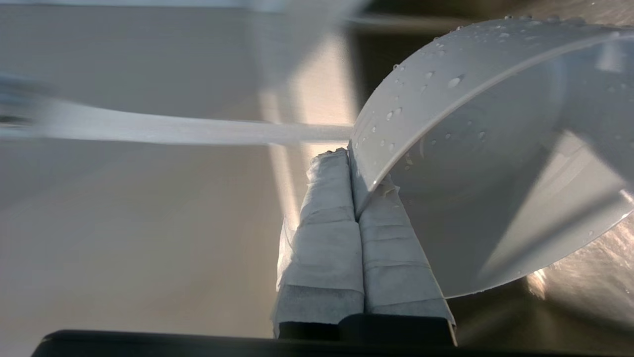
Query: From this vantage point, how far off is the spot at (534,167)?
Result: I'd estimate 16.6 cm.
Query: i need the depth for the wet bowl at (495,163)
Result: The camera is 16.8 cm from the wet bowl at (495,163).
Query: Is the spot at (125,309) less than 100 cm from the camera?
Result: Yes
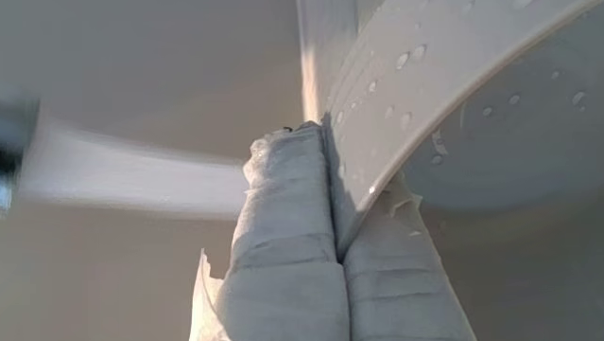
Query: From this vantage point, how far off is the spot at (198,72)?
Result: I'd estimate 47.8 cm.
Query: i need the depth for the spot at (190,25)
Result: The camera is 47.6 cm from the spot at (190,25).
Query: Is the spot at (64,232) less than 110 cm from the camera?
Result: Yes
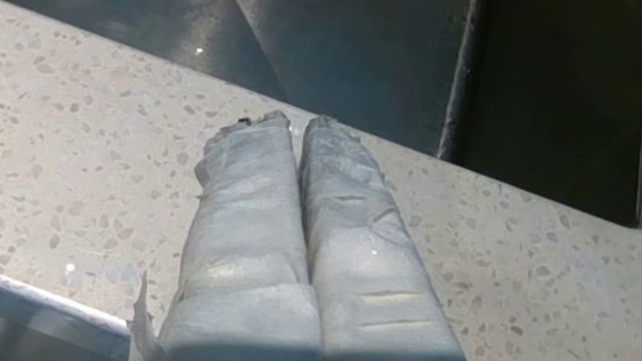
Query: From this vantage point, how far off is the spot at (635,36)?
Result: I'd estimate 37.7 cm.
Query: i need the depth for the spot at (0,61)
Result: The camera is 25.2 cm from the spot at (0,61).
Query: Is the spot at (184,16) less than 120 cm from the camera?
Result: Yes
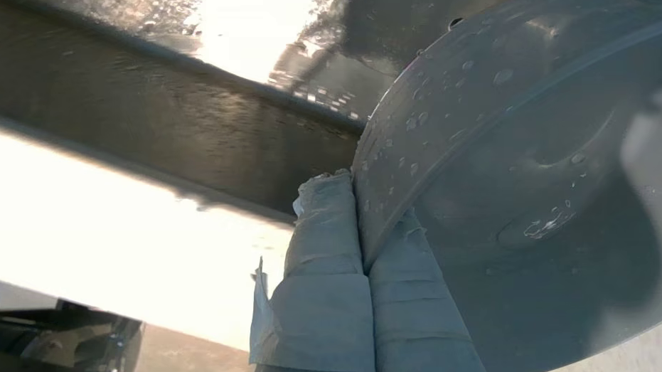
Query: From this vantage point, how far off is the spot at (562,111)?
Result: I'd estimate 14.8 cm.
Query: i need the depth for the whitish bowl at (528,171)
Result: The camera is 16.3 cm from the whitish bowl at (528,171).
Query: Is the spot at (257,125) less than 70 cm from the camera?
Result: Yes
